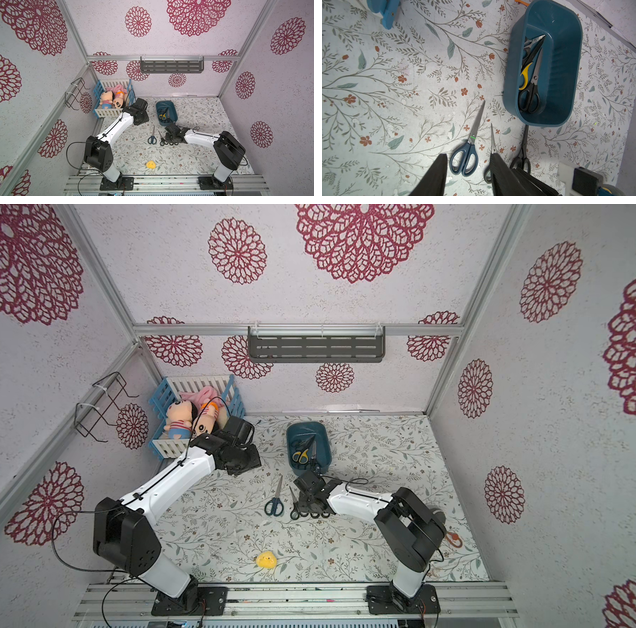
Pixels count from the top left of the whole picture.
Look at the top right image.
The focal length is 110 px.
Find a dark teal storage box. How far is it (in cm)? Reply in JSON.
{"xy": [563, 67], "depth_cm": 28.1}
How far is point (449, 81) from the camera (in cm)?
22.9
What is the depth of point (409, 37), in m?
0.206
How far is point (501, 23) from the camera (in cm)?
25.1
